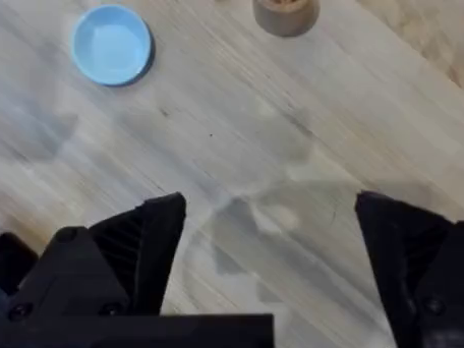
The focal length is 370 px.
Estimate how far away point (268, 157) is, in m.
0.380
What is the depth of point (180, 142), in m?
0.381
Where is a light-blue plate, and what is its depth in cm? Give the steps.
Position in the image: (111, 37)
Opposite edges: (71, 45), (152, 45)
Size in pixels = 152 − 71 = 81 px
Real size ≈ 8.0 cm
Depth = focal length × real size ÷ size in pixels = 370 × 8.0 ÷ 81 = 36.5 cm
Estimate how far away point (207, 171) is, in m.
0.381
